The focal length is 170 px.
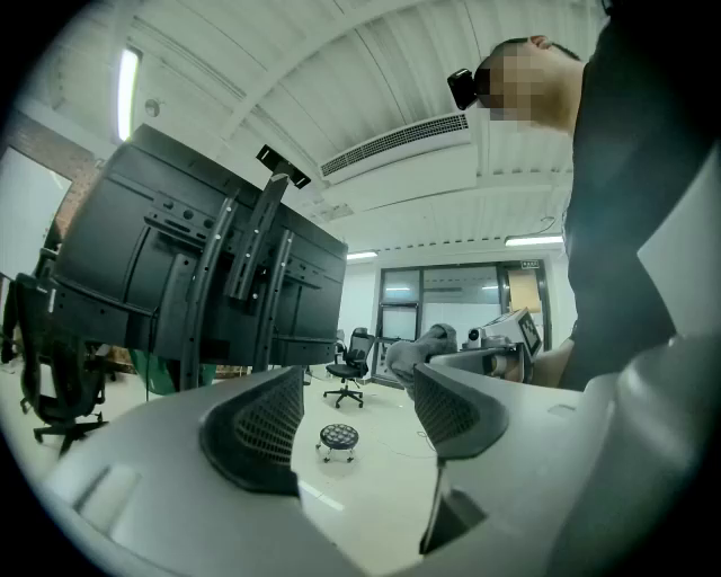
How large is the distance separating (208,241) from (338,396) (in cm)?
295.3

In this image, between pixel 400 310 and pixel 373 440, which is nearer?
pixel 373 440

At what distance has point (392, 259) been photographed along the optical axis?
3.918 meters

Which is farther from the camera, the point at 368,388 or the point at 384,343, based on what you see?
the point at 384,343

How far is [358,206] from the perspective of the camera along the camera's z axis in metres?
2.021

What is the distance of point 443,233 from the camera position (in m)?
2.887

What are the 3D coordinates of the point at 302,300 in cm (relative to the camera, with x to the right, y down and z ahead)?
(-26.1, 6.8, 75.2)

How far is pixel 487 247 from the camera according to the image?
2804 mm

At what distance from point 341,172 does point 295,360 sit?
168.0 centimetres

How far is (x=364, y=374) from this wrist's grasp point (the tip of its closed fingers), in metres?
2.642

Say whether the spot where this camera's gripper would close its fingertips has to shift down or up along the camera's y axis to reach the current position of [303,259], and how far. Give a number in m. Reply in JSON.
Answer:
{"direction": "up", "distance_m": 0.161}

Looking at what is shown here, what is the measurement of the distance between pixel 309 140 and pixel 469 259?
11.341ft

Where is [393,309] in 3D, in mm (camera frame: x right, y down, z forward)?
(801, 561, 3928)

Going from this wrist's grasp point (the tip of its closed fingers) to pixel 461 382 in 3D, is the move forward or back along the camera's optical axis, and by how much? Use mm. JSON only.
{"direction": "back", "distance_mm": 52}

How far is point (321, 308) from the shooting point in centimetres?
84.8

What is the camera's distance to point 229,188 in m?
0.501

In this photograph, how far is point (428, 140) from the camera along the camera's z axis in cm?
105.1

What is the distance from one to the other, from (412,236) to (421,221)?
20.70 inches

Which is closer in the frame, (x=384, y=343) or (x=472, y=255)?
(x=472, y=255)

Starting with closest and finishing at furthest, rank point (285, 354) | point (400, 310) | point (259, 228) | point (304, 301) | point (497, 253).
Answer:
point (259, 228), point (285, 354), point (304, 301), point (497, 253), point (400, 310)

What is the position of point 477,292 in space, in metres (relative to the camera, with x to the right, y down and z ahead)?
(2.436, 0.143, 3.122)

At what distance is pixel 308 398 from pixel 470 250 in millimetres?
3908

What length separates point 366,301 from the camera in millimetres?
4152

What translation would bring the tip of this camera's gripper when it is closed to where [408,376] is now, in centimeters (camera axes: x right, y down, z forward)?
(4.7, 5.0, 6.4)

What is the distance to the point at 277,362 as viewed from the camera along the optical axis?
1.977 ft

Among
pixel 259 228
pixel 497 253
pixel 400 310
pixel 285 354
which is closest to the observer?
pixel 259 228

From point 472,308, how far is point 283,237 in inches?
143.80
